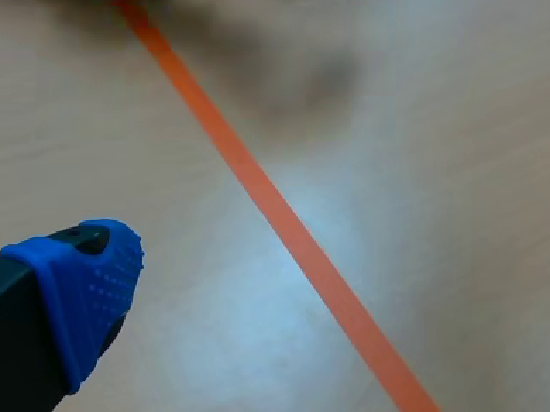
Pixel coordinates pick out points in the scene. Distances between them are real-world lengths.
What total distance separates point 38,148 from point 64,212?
2.37 inches

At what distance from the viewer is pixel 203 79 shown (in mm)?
444

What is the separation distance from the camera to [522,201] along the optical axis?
1.269 ft

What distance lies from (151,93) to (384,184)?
0.188 metres

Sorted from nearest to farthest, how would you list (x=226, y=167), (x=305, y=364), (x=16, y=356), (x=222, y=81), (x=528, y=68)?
(x=16, y=356), (x=305, y=364), (x=226, y=167), (x=222, y=81), (x=528, y=68)

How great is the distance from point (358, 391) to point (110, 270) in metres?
0.225

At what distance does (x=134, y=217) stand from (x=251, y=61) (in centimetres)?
17.8

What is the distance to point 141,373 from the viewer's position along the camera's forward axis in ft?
0.972

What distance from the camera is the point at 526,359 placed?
31.2 centimetres

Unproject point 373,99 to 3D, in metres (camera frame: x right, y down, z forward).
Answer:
(0.079, -0.085, 0.443)

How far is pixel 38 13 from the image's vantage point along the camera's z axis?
481 millimetres

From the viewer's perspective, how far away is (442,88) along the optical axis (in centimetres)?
45.8

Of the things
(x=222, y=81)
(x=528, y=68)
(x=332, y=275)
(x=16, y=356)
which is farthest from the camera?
(x=528, y=68)

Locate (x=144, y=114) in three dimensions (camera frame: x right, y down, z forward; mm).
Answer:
(-95, -67, 415)

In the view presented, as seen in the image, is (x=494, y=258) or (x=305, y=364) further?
(x=494, y=258)

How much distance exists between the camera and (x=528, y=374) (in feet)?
1.005

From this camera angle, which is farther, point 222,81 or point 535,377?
point 222,81

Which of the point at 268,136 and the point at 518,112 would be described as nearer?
the point at 268,136

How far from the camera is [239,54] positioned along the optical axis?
465mm

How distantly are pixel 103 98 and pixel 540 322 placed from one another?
34.1cm

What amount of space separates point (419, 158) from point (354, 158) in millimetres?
49

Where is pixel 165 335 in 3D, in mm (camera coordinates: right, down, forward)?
(-60, 72, 310)

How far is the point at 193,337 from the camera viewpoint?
0.310 metres
